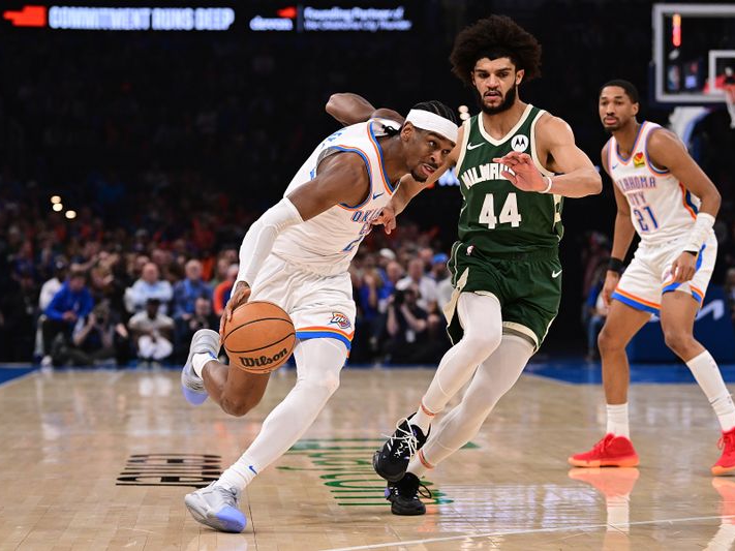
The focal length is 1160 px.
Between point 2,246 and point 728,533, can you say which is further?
point 2,246

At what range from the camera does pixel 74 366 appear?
48.4ft

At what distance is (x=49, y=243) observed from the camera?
1712 centimetres

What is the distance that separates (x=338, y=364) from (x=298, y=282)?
0.43 meters

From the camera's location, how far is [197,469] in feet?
19.9

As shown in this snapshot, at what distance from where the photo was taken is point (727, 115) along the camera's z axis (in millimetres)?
21576

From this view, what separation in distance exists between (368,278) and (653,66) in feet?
14.9

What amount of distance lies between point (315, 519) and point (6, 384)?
26.1ft

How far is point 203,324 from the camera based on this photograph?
47.5 ft

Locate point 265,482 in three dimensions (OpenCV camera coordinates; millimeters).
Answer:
(-500, 1011, 5699)

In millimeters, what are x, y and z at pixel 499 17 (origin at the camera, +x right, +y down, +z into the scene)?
(599, -1170, 5261)

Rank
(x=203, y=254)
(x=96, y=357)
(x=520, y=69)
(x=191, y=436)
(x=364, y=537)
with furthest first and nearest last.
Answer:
(x=203, y=254) > (x=96, y=357) > (x=191, y=436) > (x=520, y=69) > (x=364, y=537)

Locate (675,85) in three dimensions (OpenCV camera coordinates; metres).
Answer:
(3.67, -2.27, 13.82)

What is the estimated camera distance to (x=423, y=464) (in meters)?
5.08

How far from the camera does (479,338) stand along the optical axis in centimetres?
479

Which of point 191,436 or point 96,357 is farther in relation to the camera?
point 96,357

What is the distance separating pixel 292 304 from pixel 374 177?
651 mm

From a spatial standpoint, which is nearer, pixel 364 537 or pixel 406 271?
pixel 364 537

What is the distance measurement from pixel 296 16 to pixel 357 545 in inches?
660

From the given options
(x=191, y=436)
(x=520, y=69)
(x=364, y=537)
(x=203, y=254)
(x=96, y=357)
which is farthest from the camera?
(x=203, y=254)

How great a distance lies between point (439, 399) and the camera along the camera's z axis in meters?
4.91

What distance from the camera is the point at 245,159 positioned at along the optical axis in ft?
70.5

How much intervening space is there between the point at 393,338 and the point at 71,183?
826 cm
